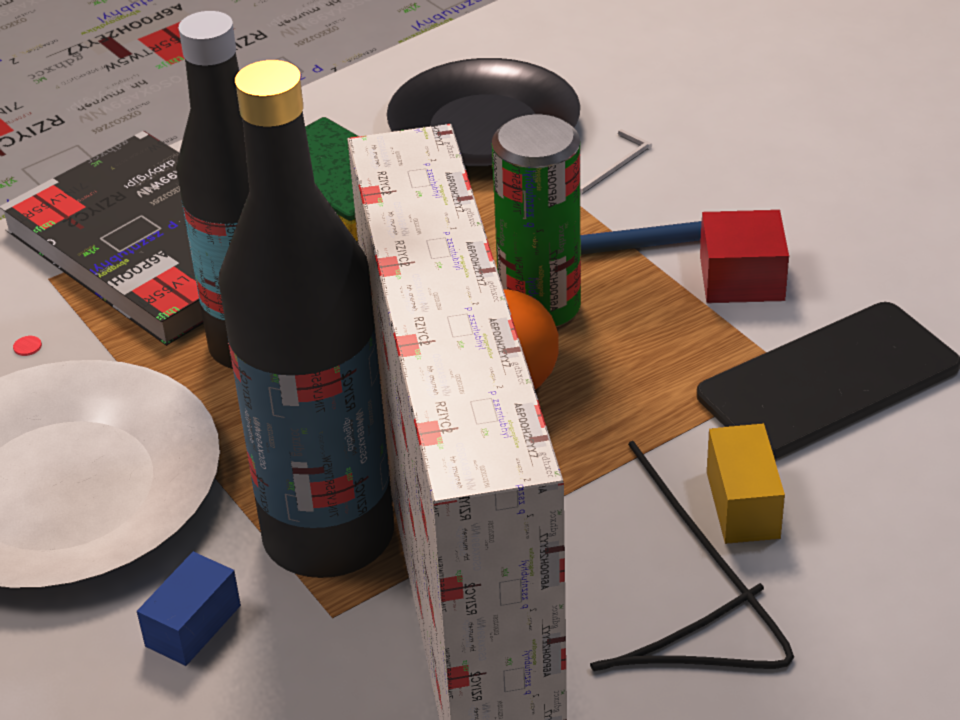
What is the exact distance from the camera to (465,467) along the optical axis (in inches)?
31.20

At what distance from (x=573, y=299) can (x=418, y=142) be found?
0.764 feet

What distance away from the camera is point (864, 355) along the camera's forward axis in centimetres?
114.4

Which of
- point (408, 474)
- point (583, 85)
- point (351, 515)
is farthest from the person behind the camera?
point (583, 85)

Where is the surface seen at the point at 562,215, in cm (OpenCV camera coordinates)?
(5.0, -8.7, 112.8)

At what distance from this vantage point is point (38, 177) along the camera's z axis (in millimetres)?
2552

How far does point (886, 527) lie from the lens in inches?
41.21

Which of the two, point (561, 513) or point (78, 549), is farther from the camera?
point (78, 549)

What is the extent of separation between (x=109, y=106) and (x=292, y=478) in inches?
70.92

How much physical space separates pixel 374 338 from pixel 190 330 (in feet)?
0.885

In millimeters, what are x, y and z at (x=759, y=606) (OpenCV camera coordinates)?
(150, 132, 1000)

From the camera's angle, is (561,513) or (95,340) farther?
(95,340)

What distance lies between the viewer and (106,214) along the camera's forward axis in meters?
1.265

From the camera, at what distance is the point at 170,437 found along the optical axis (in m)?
1.110

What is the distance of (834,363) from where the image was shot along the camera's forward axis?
114.0 cm

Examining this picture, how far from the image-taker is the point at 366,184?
3.121ft

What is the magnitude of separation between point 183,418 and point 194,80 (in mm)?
204
